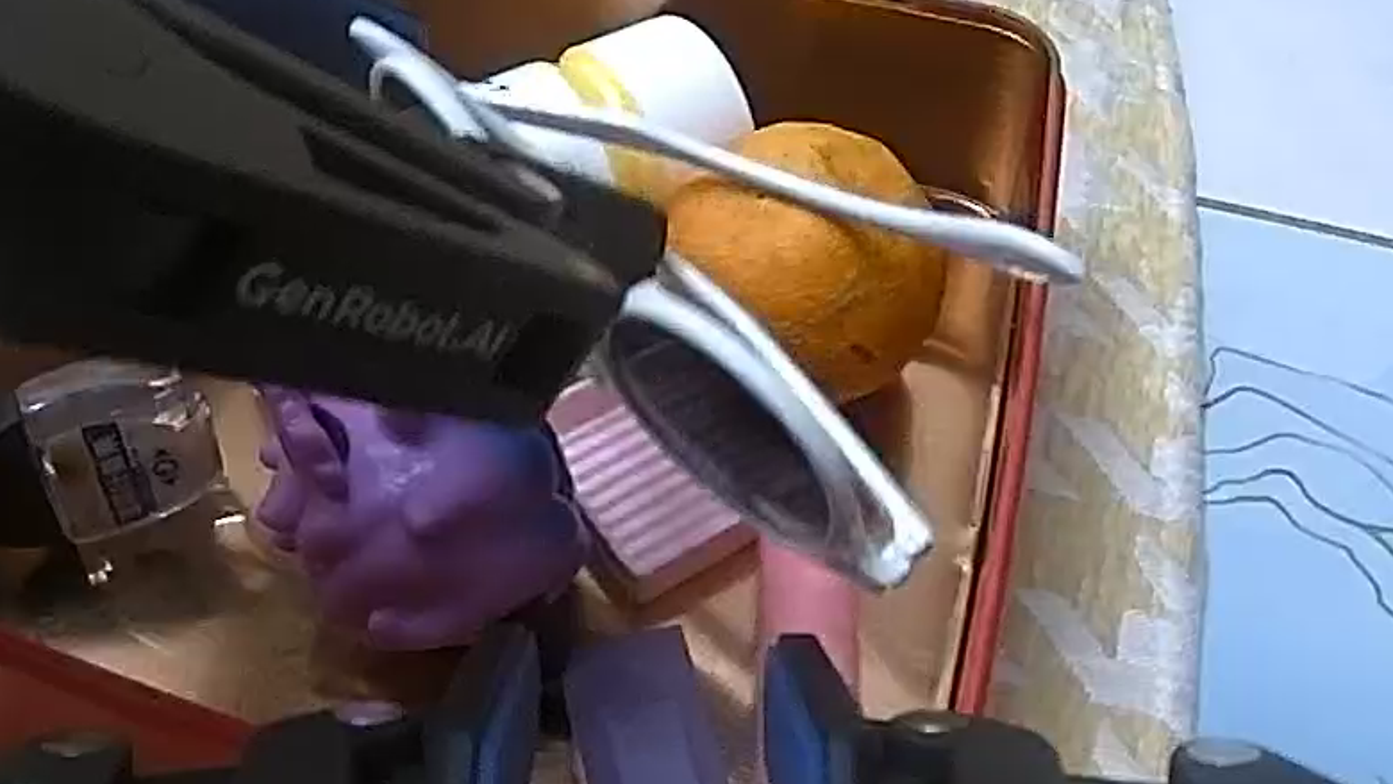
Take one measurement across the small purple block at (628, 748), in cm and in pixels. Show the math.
Real size ≈ 2.3 cm
Edges: (575, 759), (719, 731)
Apparent size = √((719 − 575)² + (759 − 731)²) = 147 px
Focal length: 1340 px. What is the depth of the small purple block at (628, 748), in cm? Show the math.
Distance = focal length × real size / apparent size = 1340 × 2.3 / 147 = 21.0 cm
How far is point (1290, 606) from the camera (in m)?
0.239
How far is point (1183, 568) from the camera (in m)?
0.242
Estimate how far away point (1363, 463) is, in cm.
26.1
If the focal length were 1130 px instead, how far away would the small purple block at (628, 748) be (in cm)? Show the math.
Distance = focal length × real size / apparent size = 1130 × 2.3 / 147 = 17.7 cm
